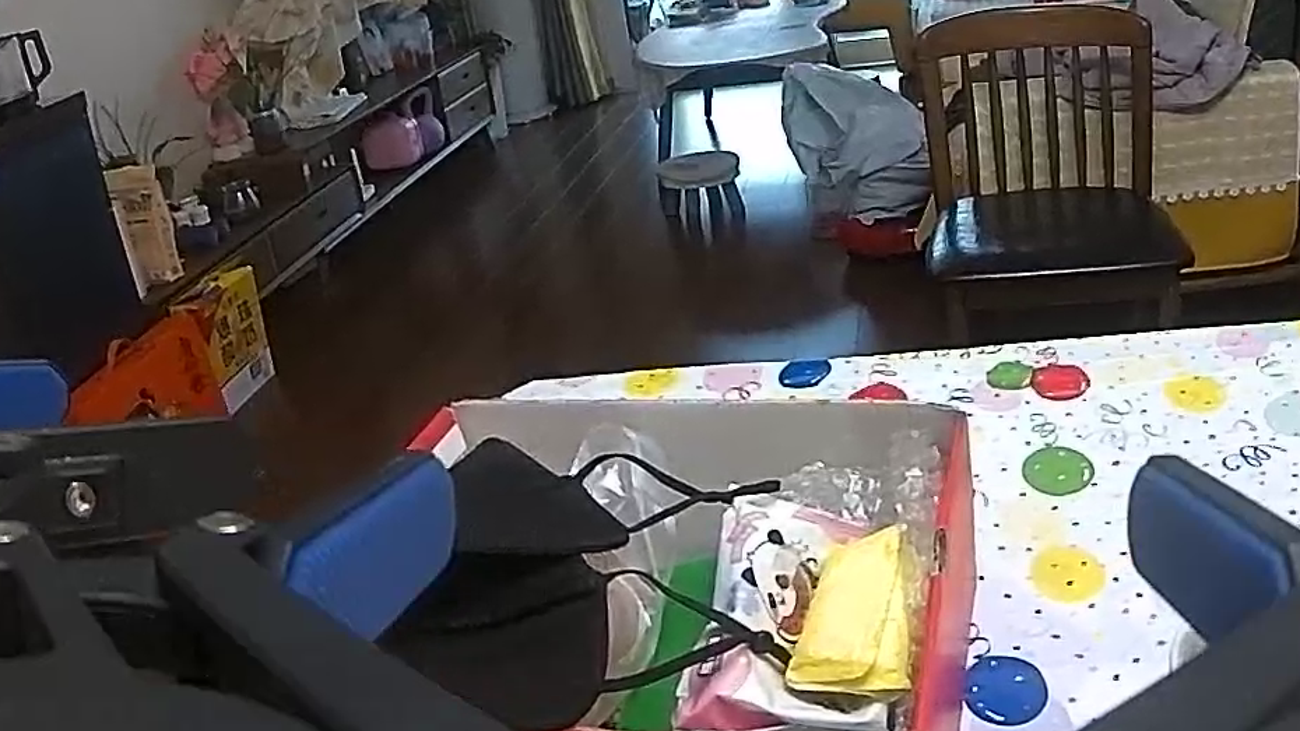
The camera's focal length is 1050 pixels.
gripper opening for the yellow cloth at x=853, y=646 (cm): 3.6
